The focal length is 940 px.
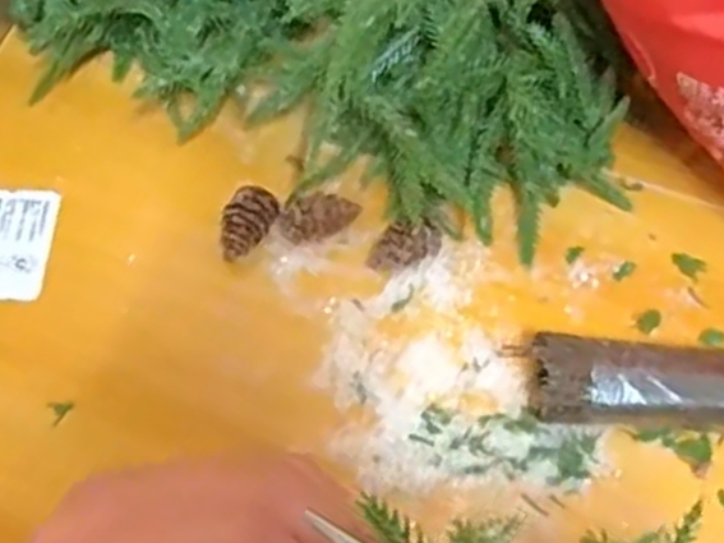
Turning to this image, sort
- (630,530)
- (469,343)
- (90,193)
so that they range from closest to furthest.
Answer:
1. (630,530)
2. (469,343)
3. (90,193)

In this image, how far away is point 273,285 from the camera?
438 mm

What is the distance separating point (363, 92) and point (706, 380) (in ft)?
0.628

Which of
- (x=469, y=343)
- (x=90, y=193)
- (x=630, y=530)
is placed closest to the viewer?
(x=630, y=530)

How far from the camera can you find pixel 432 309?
430mm

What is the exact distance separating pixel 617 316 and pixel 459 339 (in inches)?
2.99

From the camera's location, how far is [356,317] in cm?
42.8

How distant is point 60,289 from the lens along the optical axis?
436 millimetres

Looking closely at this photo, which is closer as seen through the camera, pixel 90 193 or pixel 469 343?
pixel 469 343

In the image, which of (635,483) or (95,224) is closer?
(635,483)

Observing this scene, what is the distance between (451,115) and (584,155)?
0.217 feet

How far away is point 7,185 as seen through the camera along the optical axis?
462mm

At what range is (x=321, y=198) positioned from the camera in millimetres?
435

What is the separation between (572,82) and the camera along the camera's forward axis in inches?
17.41

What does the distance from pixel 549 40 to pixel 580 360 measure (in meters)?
0.149

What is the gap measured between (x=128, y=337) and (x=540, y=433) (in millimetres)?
188

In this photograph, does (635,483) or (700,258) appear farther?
(700,258)

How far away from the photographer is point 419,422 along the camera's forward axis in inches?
15.74

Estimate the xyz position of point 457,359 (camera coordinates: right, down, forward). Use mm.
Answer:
(43, 40, 420)

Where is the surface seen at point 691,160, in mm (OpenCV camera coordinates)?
(168, -57, 477)

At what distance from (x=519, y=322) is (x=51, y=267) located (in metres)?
0.219

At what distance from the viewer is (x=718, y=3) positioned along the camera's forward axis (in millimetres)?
344

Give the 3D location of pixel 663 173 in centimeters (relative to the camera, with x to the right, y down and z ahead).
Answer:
(15.3, -5.0, 47.4)
